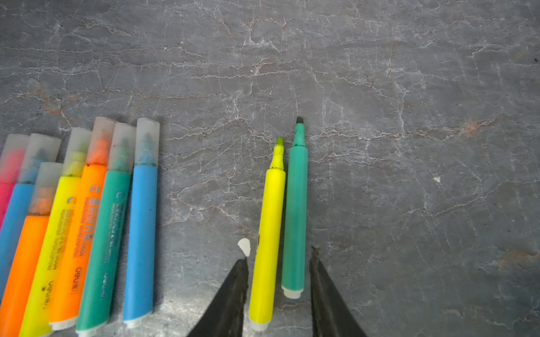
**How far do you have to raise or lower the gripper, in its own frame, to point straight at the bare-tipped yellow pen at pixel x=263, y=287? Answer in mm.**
37 mm down

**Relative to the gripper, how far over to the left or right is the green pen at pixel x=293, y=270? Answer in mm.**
12 mm right

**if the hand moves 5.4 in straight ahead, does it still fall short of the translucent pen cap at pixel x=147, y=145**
no

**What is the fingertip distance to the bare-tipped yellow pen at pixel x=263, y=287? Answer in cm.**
4 cm

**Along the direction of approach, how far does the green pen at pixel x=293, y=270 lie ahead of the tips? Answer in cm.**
2 cm

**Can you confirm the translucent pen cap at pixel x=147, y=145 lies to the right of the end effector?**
no

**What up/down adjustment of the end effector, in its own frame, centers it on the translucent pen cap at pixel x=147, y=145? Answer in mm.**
33 mm up

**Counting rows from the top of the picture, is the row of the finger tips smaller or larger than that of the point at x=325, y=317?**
smaller

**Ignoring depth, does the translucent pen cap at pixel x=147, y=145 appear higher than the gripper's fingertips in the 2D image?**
yes

